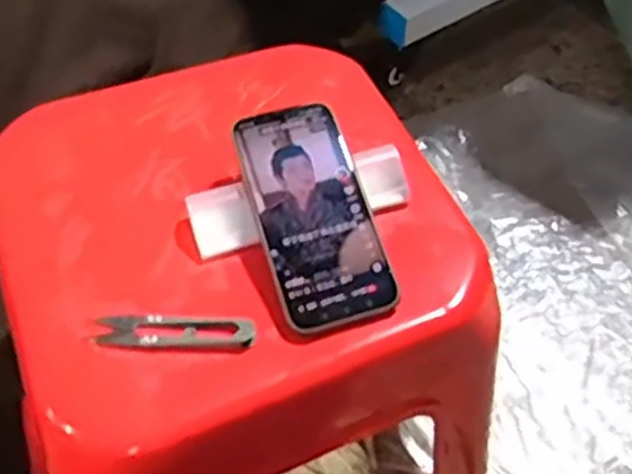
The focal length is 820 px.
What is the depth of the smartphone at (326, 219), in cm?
54.5
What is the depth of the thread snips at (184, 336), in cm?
49.9
